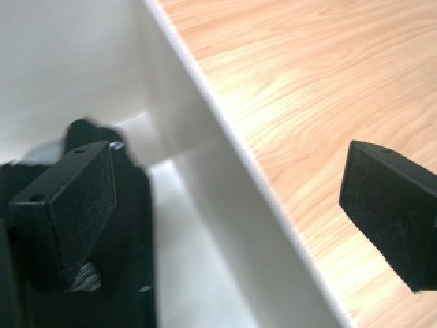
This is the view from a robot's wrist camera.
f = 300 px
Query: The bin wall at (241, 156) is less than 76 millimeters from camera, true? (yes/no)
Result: no
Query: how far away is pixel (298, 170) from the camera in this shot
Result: 29.5 centimeters
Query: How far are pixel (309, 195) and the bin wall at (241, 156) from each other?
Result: 17.6 centimeters
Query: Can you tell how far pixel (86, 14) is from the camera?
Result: 17.1 centimeters
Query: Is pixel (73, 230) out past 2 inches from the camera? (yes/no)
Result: yes
